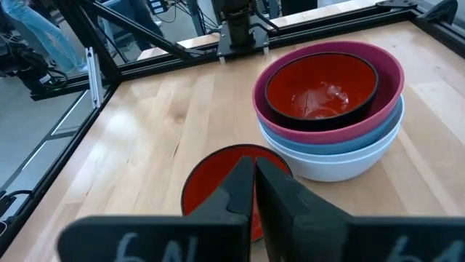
* **planar TCP move to the magenta pink bowl near (392, 76):** 148 millimeters right / 24 millimeters up
* **the blue bowl near (341, 145) distance from fingertips:** 136 millimeters
